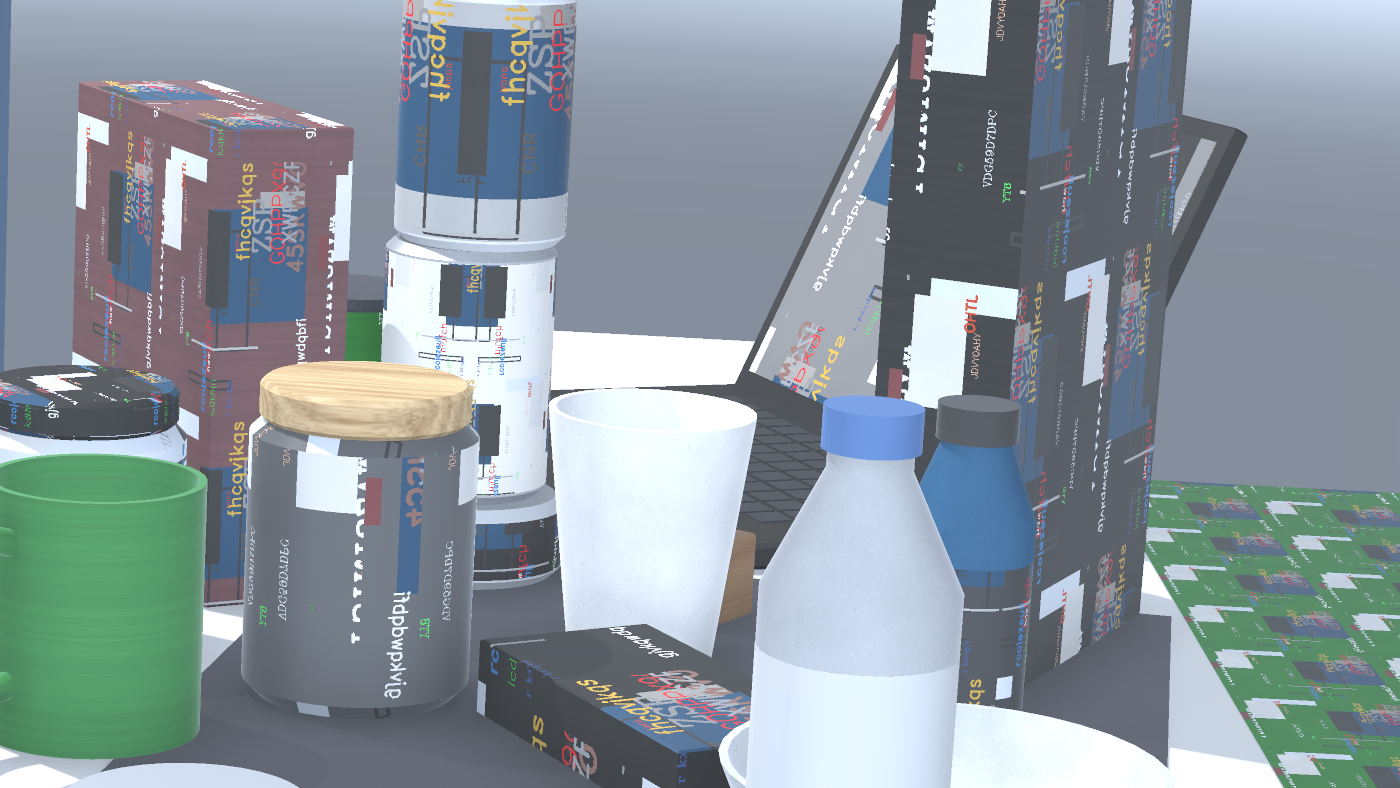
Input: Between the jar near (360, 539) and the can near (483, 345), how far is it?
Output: 0.22 m.
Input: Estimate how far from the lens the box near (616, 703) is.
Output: 1.27 m.
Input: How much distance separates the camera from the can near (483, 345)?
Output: 1.51 m.
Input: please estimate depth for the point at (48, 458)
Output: 1.31 m.
